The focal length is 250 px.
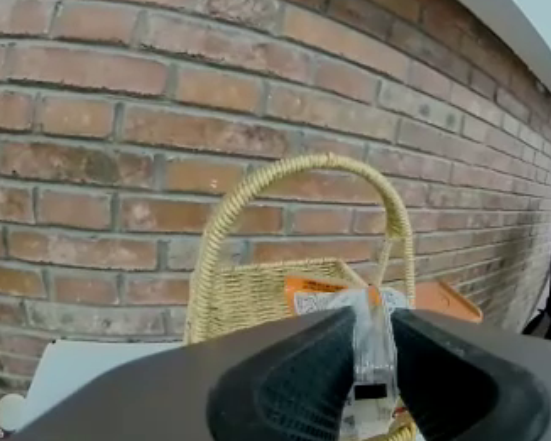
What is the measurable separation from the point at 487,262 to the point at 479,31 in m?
0.708

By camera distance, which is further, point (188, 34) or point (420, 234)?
point (420, 234)

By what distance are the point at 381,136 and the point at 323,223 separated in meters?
0.184

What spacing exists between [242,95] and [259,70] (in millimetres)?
42

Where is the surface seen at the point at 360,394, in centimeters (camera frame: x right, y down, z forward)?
(3.1, 7.7, 9.7)

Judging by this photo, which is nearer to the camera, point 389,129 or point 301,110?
point 301,110

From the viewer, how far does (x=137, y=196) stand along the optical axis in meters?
0.346

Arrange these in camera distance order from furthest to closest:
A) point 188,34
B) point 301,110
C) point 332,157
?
point 301,110 → point 188,34 → point 332,157

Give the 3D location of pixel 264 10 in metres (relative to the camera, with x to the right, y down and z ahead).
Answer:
(-0.035, -0.279, 0.290)

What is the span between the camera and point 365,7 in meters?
0.305

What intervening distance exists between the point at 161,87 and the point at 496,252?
97.9 cm

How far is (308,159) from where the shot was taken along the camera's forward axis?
13.1 centimetres

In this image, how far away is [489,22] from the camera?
0.291 meters

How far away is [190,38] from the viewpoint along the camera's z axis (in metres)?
0.289

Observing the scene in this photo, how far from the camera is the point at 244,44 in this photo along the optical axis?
0.305 metres

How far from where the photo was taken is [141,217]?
0.356 metres

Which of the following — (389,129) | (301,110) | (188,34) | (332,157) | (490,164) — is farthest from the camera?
(490,164)

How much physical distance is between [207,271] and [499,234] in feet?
2.888

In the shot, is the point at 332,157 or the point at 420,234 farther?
the point at 420,234

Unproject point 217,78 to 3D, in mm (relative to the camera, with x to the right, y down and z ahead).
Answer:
(-85, -180, 315)

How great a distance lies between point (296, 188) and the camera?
1.290ft

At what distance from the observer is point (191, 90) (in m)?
0.314

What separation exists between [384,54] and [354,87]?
8.5cm
